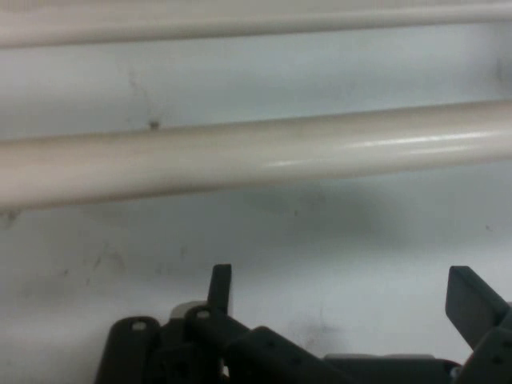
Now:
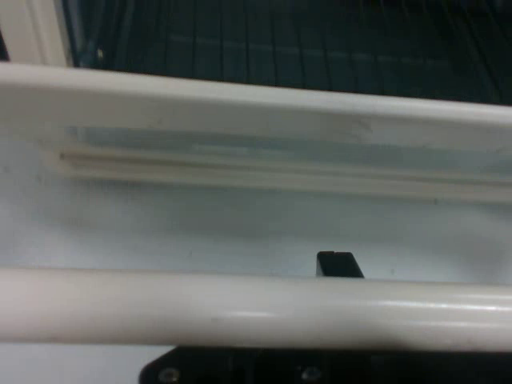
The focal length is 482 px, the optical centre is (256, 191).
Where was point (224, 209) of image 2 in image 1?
out of view
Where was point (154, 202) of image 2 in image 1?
out of view
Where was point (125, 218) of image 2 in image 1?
out of view
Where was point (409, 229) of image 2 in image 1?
out of view
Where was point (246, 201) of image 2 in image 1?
out of view
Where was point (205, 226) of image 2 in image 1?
out of view
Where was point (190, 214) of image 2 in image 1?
out of view
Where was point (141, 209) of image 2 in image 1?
out of view
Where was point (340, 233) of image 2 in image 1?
out of view
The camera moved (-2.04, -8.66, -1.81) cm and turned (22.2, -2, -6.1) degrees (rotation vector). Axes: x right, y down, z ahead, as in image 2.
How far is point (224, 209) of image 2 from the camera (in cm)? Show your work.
In image 1: out of view, so can't triangulate
Depth ≈ 38.6 cm
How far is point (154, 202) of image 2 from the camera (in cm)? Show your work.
In image 1: out of view, so can't triangulate
Depth ≈ 38.1 cm
